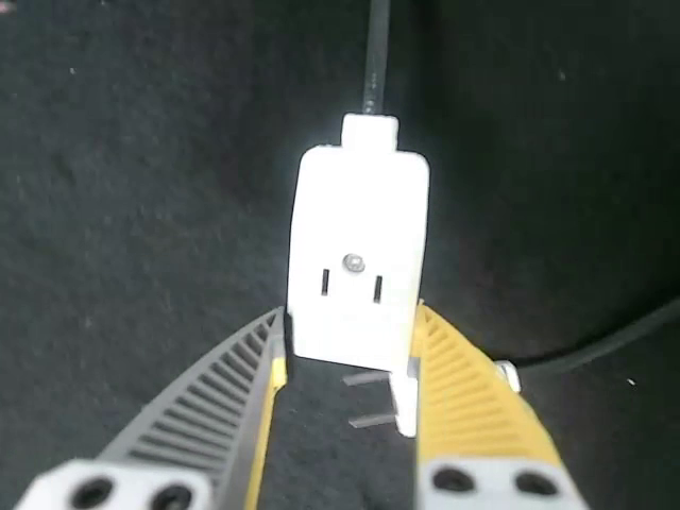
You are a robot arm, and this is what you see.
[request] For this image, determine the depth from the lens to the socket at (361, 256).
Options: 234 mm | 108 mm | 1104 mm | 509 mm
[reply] 108 mm
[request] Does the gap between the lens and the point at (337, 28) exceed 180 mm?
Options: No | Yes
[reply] No
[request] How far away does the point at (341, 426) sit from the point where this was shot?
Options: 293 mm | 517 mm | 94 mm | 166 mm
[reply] 166 mm
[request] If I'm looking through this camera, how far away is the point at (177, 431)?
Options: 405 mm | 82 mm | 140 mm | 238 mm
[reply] 82 mm
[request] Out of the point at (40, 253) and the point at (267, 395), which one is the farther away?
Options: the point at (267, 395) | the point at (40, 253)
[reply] the point at (40, 253)
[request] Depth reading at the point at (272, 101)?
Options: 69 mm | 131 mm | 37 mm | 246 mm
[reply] 131 mm
